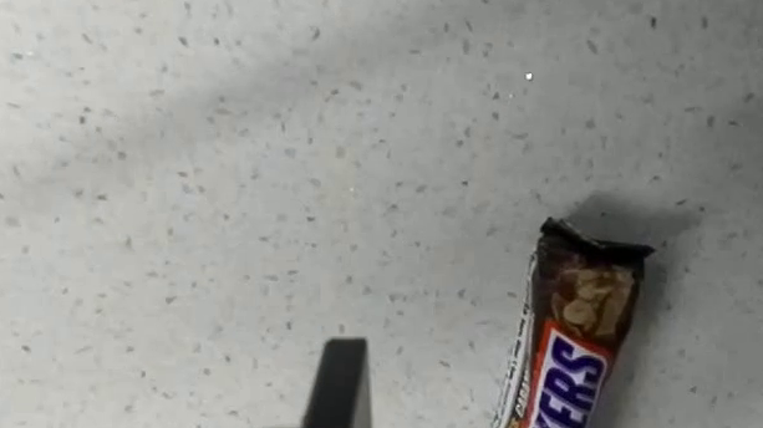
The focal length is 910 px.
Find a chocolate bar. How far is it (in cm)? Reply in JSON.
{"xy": [586, 271], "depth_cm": 26.6}
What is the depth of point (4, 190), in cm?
26.9
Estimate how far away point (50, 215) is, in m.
0.272
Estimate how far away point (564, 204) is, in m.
0.276
